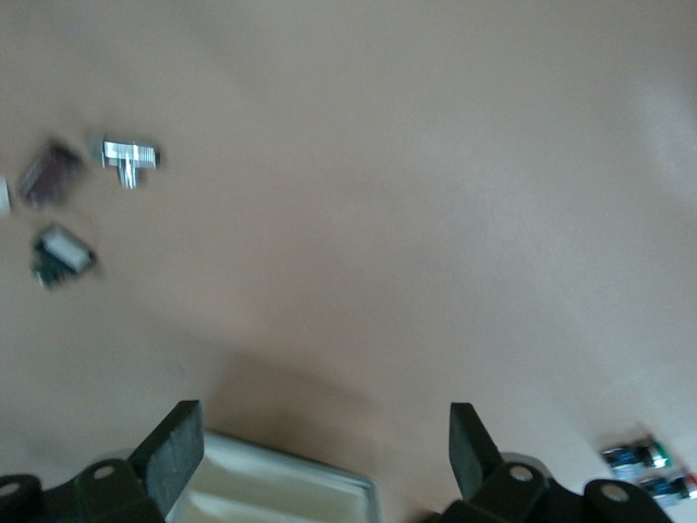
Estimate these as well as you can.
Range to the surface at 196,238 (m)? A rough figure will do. around 0.44 m
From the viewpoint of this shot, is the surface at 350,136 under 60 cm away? yes
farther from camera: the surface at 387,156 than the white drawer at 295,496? no
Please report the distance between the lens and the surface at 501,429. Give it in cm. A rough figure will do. around 60 cm
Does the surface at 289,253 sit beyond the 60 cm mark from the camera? no
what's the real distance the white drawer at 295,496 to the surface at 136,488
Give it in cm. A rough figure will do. around 57 cm
